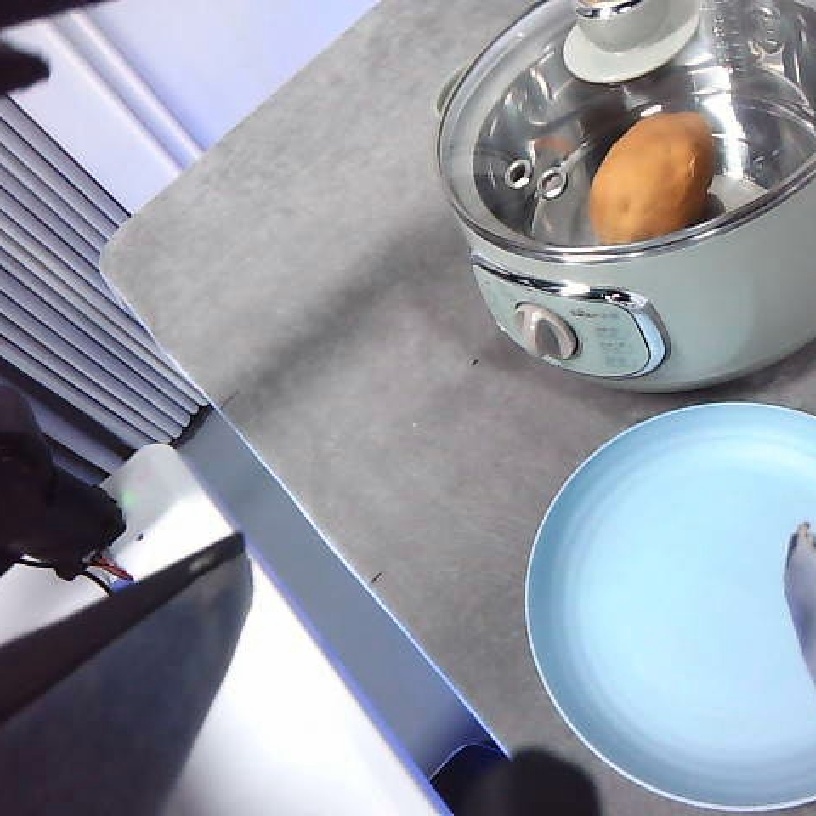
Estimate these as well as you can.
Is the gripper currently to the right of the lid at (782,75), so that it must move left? No
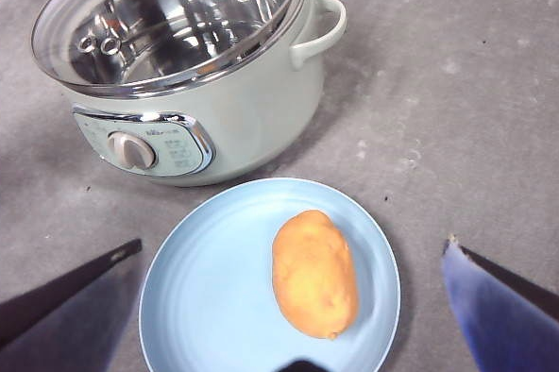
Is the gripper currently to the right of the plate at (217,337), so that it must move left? Yes
